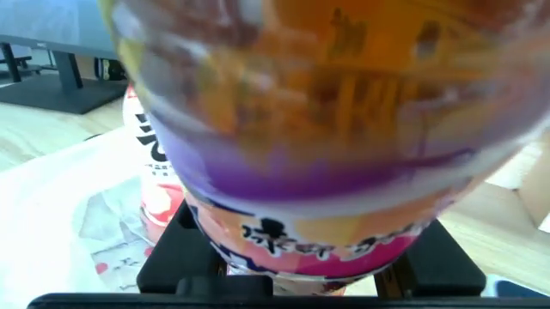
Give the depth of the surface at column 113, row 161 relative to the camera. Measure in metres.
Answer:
Around 0.316 m
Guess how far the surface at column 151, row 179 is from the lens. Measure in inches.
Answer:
Around 9.6 in
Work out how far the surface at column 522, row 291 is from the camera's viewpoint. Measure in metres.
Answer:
Around 0.220 m
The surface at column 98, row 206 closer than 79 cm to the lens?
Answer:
Yep
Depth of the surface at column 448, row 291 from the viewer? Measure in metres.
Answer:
Around 0.066 m
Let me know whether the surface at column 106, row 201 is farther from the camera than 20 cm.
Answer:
Yep
